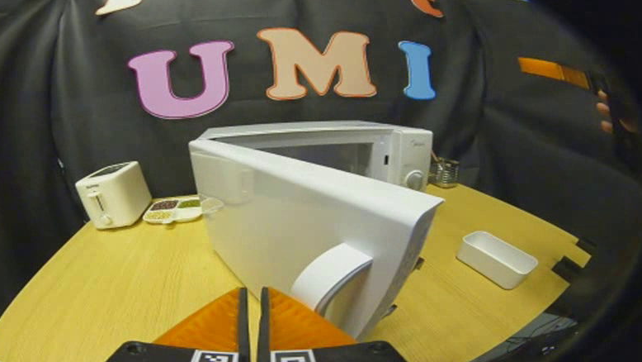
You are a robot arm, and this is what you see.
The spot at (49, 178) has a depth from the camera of 46 cm.
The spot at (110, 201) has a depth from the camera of 44 cm.
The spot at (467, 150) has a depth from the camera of 96 cm.
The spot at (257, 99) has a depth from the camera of 69 cm.
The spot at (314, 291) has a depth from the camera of 13 cm.
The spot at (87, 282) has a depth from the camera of 28 cm.
